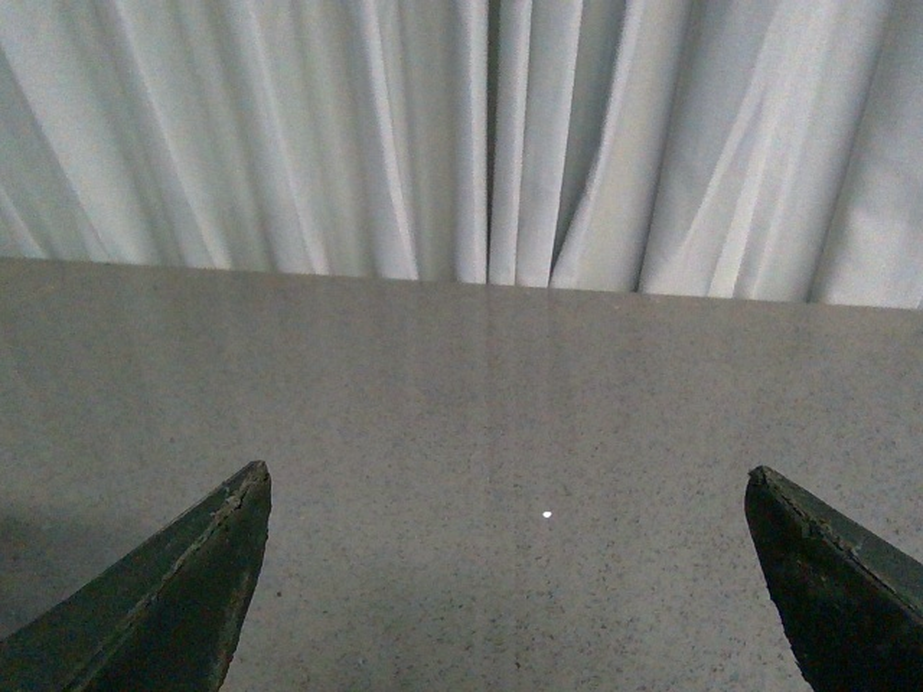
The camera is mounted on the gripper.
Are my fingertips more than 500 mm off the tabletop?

No

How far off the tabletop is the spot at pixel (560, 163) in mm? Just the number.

150

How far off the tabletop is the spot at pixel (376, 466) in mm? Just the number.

0

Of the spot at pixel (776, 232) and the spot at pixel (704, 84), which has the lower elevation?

spot at pixel (776, 232)

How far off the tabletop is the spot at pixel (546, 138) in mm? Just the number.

175

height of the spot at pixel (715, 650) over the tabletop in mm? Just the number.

0

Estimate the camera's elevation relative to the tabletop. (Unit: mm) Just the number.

297

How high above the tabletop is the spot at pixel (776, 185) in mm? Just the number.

131

